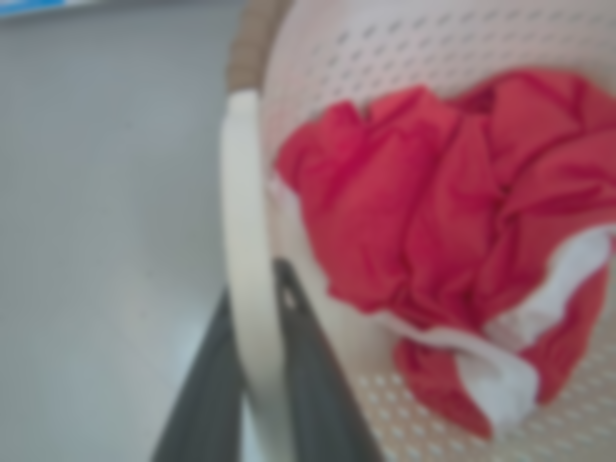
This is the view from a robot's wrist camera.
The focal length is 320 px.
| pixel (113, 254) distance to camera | 21.3cm |
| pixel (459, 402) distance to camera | 18.0cm |
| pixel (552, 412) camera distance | 19.9cm |
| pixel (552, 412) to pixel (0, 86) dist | 41.0cm |
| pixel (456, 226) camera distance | 20.9cm |
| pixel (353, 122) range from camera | 21.4cm |
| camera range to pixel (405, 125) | 21.6cm |
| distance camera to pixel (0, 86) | 18.9cm |
